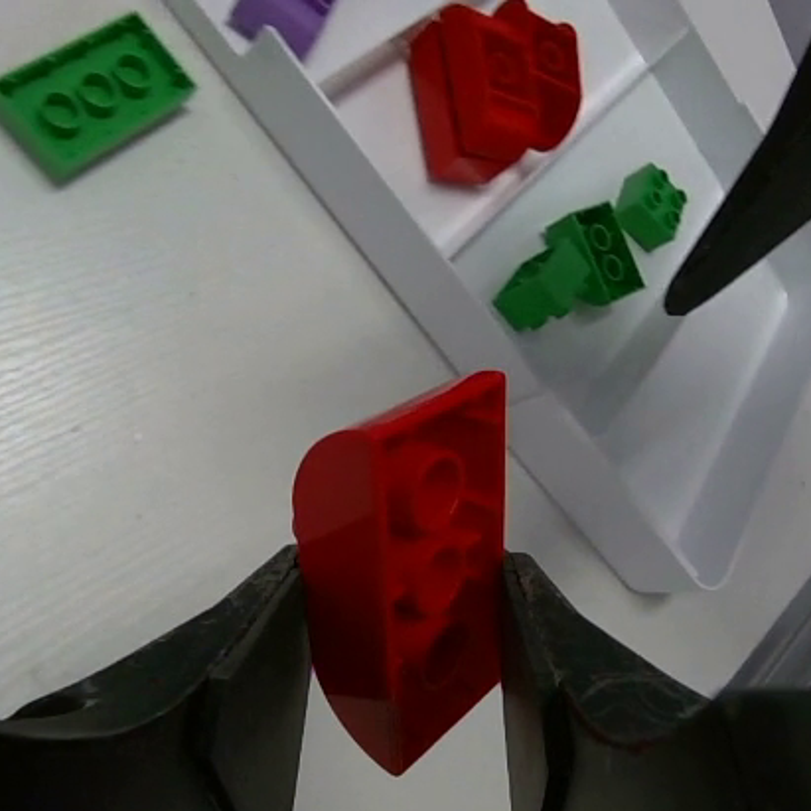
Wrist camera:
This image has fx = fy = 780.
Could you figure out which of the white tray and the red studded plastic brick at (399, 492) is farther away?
Between the red studded plastic brick at (399, 492) and the white tray, the one that lies farther from the camera is the white tray.
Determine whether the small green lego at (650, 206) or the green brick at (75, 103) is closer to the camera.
Of the green brick at (75, 103) and the small green lego at (650, 206), the one nearer the lens is the green brick.
